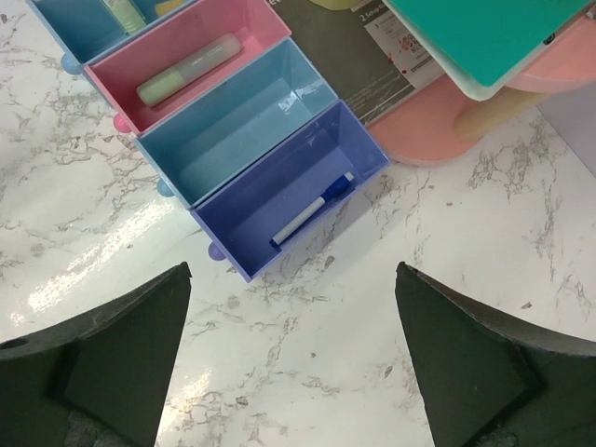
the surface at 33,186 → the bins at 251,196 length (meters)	0.215
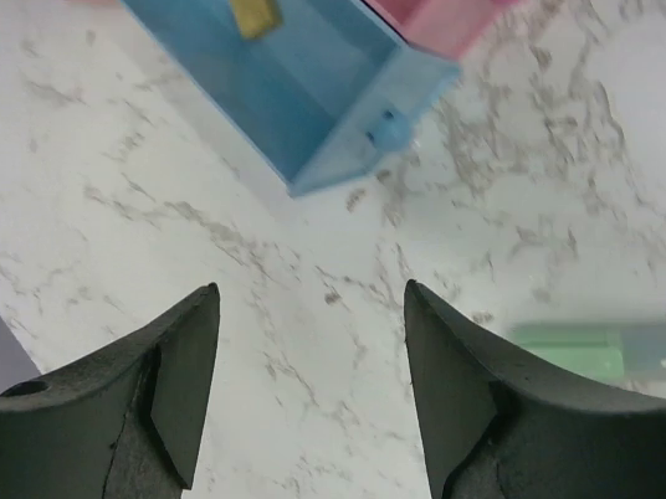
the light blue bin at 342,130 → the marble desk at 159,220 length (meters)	0.202
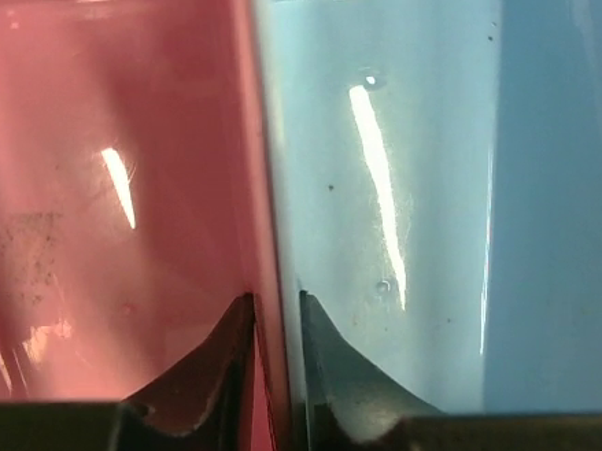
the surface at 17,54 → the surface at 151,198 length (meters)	0.053
